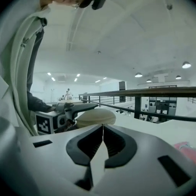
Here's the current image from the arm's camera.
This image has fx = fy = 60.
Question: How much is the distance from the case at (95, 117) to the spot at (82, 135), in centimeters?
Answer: 9.0 cm.

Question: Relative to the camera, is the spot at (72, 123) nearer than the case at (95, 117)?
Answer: No.

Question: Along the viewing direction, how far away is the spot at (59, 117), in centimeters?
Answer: 13.8 cm.

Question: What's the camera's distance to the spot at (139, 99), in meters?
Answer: 0.494 m.

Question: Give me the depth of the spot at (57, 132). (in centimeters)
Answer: 13.5 cm.

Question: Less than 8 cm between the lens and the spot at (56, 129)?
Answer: No.

